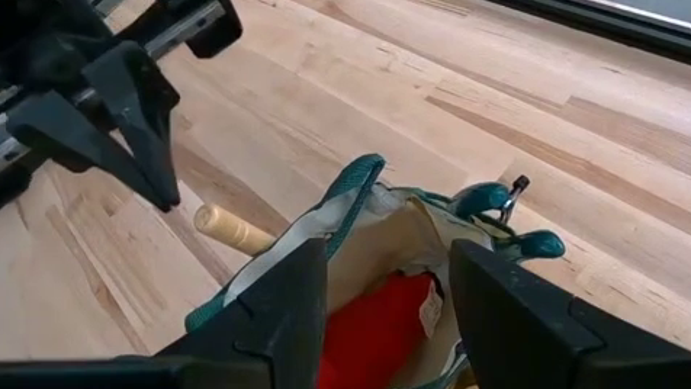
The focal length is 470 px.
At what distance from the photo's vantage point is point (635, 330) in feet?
0.21

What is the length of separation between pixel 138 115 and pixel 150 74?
0.03 metres

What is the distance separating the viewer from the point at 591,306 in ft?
0.23

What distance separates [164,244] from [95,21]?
0.30 metres

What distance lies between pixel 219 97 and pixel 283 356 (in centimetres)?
55.6

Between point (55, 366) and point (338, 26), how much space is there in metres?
0.57

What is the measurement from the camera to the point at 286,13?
2.008 feet

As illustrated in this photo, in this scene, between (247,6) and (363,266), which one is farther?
(247,6)

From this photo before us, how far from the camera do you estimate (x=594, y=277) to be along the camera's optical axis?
13.54 inches

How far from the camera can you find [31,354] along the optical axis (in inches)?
19.53

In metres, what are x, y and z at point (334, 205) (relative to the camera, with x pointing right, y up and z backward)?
(-0.006, -0.006, -0.280)

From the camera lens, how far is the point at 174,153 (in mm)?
563

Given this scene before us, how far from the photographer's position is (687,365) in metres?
0.04

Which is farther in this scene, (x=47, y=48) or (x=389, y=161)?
(x=389, y=161)

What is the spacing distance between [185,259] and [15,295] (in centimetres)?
23.1

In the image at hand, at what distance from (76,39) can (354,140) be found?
283 mm

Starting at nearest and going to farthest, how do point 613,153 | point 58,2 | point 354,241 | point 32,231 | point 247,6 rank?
point 58,2
point 354,241
point 613,153
point 32,231
point 247,6

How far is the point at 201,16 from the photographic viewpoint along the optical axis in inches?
10.27

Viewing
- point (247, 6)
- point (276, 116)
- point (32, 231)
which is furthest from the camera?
point (247, 6)

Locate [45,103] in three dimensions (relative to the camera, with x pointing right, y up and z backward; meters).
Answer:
(-0.145, 0.044, -0.225)

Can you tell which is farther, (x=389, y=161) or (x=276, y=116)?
(x=276, y=116)

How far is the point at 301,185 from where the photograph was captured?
475 mm

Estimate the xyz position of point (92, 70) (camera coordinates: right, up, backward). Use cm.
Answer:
(-12.4, 6.1, -22.8)
